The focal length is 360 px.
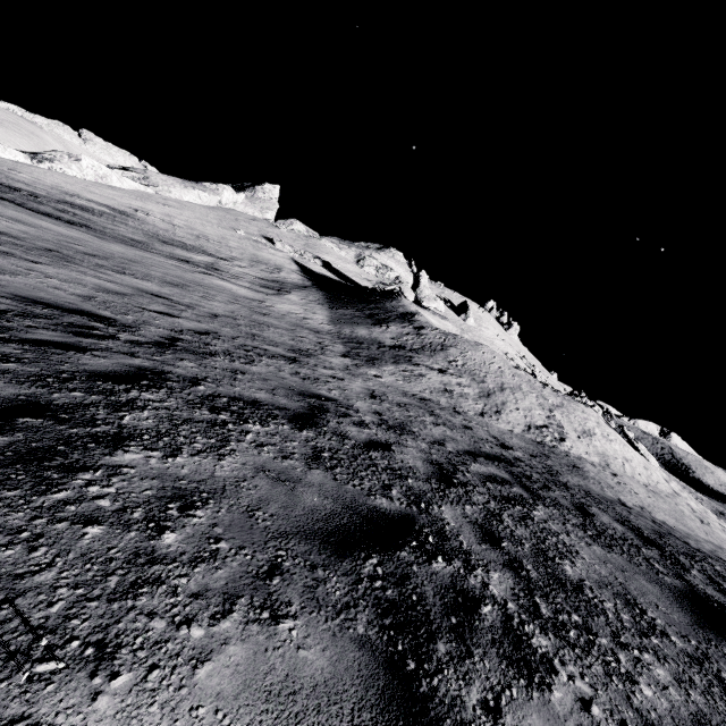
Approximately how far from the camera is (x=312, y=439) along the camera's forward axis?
441 centimetres

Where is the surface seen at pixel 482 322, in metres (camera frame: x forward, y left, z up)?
(62.78, -20.70, 6.96)

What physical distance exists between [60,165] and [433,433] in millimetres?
32969

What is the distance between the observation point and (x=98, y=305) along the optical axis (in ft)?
21.3

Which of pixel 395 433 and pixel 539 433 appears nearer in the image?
pixel 395 433

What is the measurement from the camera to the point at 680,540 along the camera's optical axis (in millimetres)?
7367

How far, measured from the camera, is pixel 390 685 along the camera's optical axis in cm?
161

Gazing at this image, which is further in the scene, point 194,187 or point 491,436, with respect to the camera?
point 194,187

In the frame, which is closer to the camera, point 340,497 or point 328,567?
point 328,567

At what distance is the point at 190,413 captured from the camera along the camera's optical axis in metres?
3.66

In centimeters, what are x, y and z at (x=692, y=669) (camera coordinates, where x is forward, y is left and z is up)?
(274, -249, -231)

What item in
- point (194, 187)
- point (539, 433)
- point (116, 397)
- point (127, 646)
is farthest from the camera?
point (194, 187)

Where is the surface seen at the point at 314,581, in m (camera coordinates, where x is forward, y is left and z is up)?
(2.06, 0.27, -1.24)

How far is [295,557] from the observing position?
219cm

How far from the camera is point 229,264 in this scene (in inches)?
934

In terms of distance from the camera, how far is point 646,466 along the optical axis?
17375mm

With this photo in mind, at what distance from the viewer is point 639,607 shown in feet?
11.3

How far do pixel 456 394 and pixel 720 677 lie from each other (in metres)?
11.5

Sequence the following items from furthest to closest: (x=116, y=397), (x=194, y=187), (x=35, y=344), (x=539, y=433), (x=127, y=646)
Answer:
(x=194, y=187)
(x=539, y=433)
(x=35, y=344)
(x=116, y=397)
(x=127, y=646)

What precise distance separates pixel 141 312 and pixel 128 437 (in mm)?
5511

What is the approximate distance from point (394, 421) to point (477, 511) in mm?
3434

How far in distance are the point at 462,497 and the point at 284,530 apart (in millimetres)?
2813

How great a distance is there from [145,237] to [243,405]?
19.9 m
